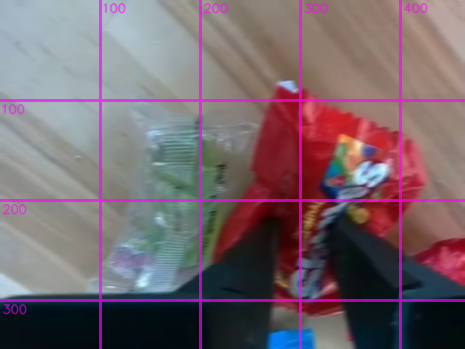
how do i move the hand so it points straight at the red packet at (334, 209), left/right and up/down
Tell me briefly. 0.6 cm to the right and 1.4 cm up, roughly.
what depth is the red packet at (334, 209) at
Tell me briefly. Approximately 9.2 cm.
